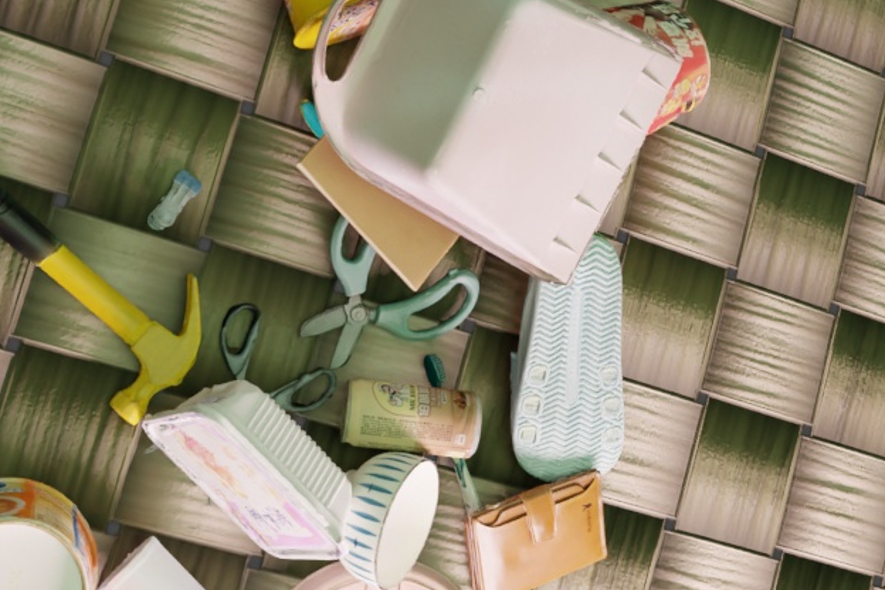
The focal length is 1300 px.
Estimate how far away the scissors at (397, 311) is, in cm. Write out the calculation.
Edge pixels: (328, 241), (476, 304)
True size parallel to the image plane ≈ 14.1 cm
Apparent size = sqrt((476 - 328)^2 + (304 - 241)^2) = 161 px
Depth = focal length * true size / apparent size = 1300 * 14.1 / 161 = 113.9 cm
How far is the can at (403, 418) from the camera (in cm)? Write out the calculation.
Edge pixels: (345, 410), (482, 427)
True size parallel to the image plane ≈ 12.0 cm
Apparent size = sqrt((482 - 345)^2 + (427 - 410)^2) = 138 px
Depth = focal length * true size / apparent size = 1300 * 12.0 / 138 = 113.0 cm
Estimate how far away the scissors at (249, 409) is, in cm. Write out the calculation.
Edge pixels: (182, 404), (333, 508)
True size parallel to the image plane ≈ 15.7 cm
Apparent size = sqrt((333 - 182)^2 + (508 - 404)^2) = 183 px
Depth = focal length * true size / apparent size = 1300 * 15.7 / 183 = 111.5 cm
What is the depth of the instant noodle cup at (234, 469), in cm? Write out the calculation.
Edge pixels: (181, 403), (338, 557)
True size parallel to the image plane ≈ 17.9 cm
Apparent size = sqrt((338 - 181)^2 + (557 - 403)^2) = 220 px
Depth = focal length * true size / apparent size = 1300 * 17.9 / 220 = 105.8 cm
